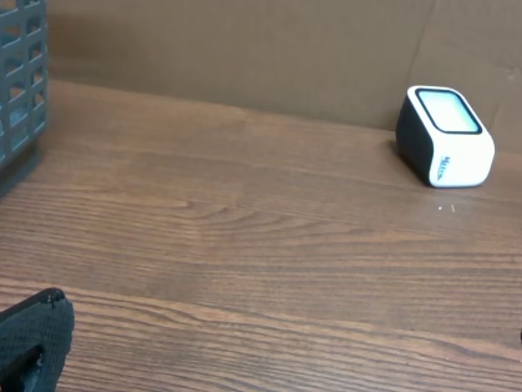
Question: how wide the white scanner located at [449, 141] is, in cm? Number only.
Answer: 12

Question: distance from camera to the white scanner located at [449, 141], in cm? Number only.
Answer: 48

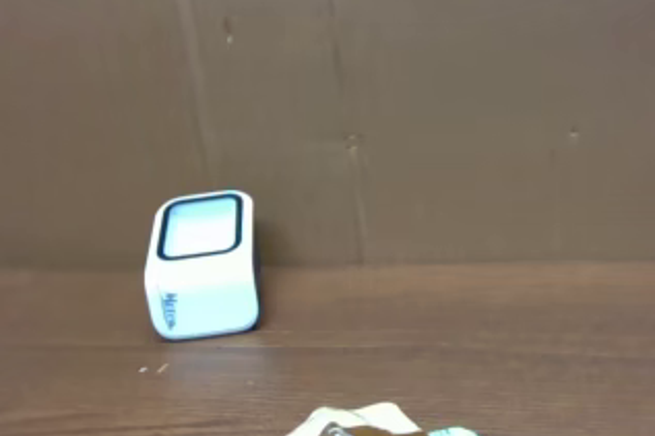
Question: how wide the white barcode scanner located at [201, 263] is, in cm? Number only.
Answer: 9

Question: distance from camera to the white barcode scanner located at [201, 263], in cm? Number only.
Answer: 55

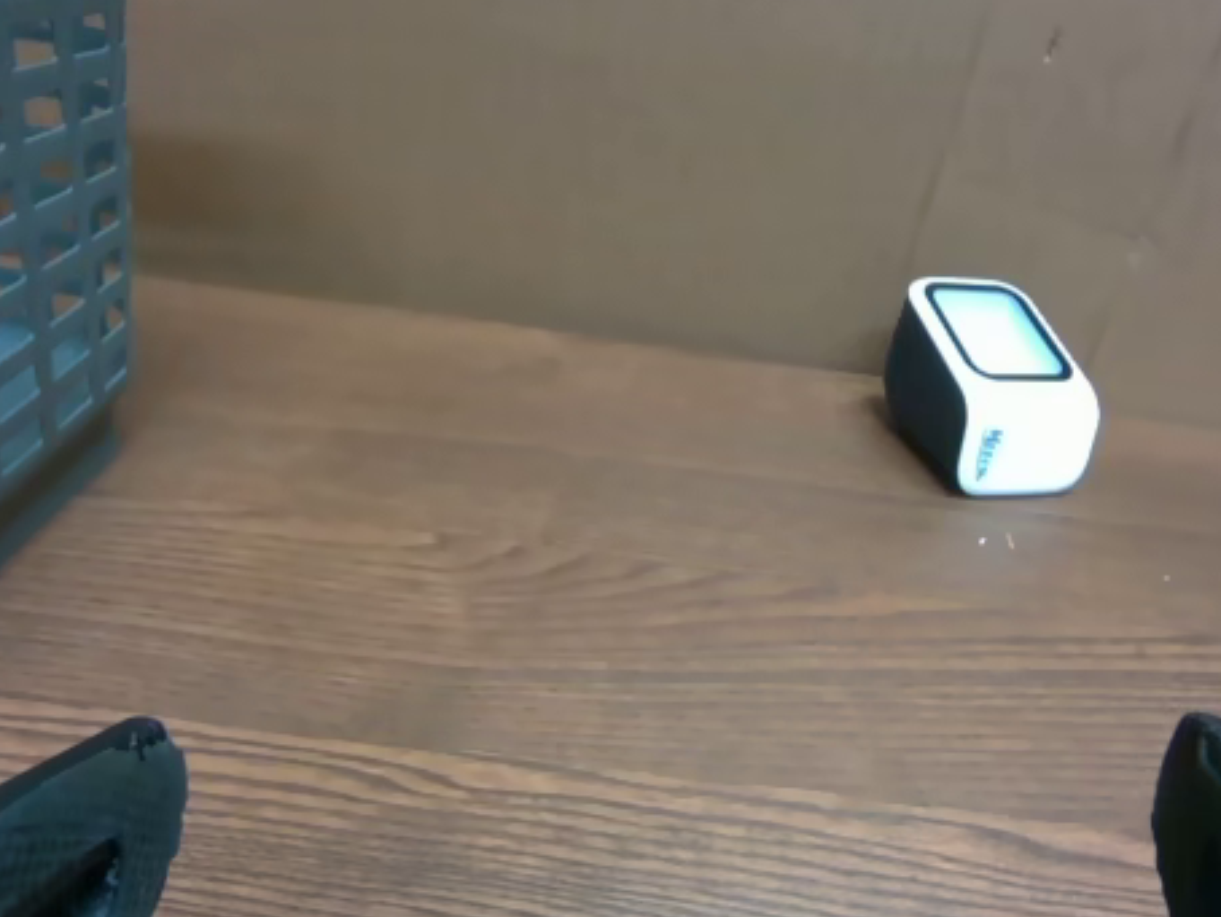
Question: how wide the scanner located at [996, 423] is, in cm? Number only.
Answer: 12

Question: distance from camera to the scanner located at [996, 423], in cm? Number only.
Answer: 48

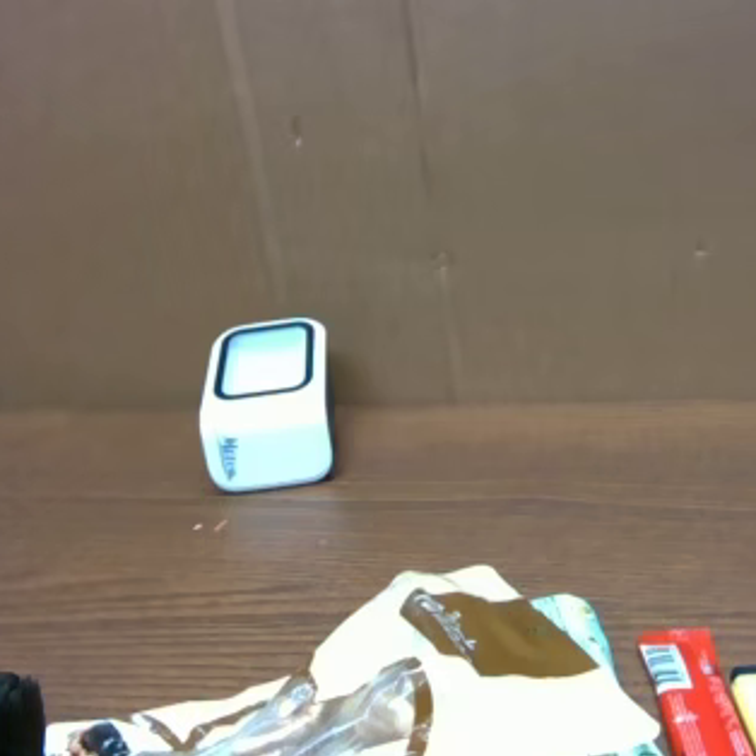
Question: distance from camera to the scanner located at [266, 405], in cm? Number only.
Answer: 55

